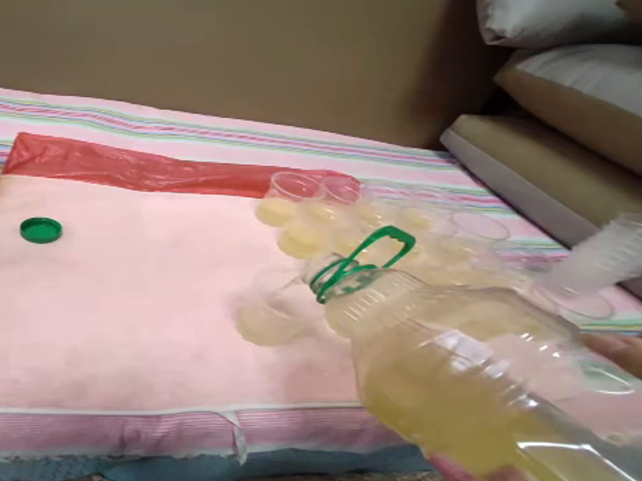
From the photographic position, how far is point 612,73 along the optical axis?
2.631 ft

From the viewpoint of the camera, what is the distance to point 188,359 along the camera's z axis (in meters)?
0.355

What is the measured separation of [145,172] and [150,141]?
0.130 meters

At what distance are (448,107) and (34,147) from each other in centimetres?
81.0

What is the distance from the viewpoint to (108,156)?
1.717 feet

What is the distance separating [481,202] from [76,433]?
780mm

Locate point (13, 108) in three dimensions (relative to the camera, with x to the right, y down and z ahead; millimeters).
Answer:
(-414, -247, 501)

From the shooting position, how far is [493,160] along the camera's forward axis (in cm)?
94.0

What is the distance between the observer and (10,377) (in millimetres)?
264

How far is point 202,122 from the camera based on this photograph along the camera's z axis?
76.4cm

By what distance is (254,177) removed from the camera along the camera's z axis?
0.613 meters

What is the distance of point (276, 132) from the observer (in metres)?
0.857

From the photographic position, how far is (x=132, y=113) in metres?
0.665

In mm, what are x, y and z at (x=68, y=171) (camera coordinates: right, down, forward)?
(-299, -113, 468)

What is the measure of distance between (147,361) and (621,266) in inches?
22.41

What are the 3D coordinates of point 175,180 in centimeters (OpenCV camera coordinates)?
(-18.2, -10.3, 54.0)
